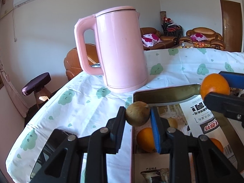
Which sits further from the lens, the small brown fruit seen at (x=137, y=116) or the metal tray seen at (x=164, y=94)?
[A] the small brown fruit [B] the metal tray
B
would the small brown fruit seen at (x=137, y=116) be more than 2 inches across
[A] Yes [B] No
B
